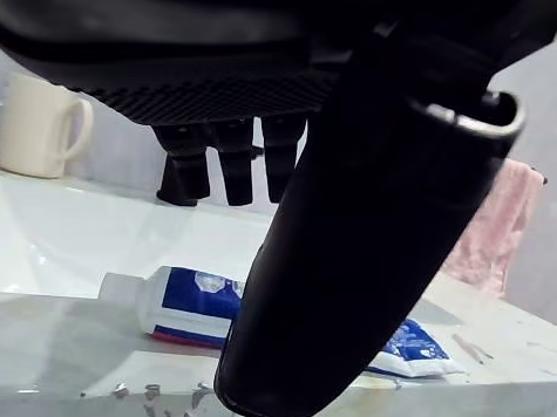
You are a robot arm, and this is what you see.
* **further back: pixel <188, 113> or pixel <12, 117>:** pixel <12, 117>
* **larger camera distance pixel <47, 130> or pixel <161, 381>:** pixel <47, 130>
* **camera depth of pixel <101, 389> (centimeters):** 11.9
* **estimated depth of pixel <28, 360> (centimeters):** 12.1
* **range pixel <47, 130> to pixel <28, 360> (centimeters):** 39.5
